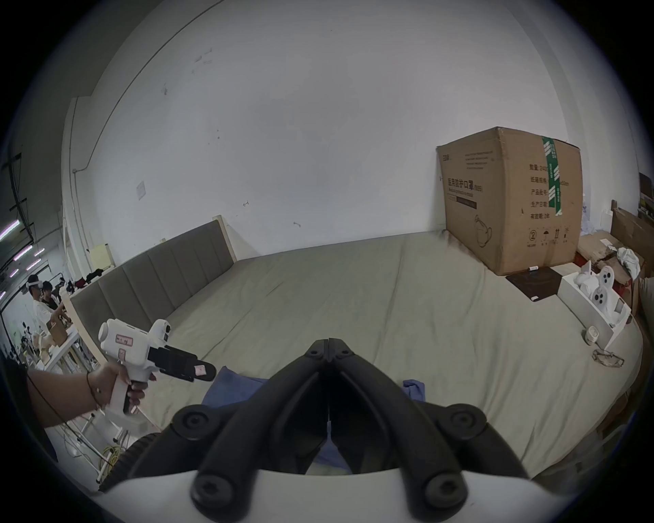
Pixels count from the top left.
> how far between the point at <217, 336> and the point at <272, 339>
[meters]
0.225 m
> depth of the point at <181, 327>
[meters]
0.657 m
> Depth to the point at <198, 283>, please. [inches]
40.5 in
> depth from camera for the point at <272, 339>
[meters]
0.511 m
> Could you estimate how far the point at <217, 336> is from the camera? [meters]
0.560 m
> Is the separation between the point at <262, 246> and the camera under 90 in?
Yep
